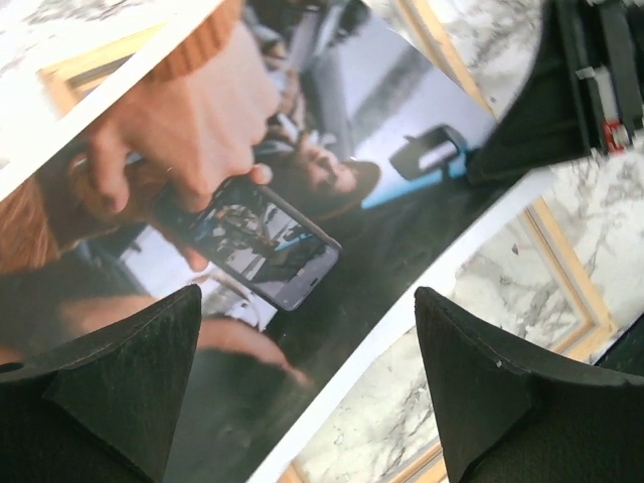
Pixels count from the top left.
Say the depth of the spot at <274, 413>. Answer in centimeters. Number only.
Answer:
30.0
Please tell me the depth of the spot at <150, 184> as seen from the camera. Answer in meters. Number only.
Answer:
0.300
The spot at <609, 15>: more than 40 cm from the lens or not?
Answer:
No.
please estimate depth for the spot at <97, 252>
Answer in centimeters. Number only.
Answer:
29.1
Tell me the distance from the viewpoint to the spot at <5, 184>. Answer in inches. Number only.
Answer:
11.4
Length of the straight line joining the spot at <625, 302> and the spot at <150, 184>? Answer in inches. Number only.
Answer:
18.6
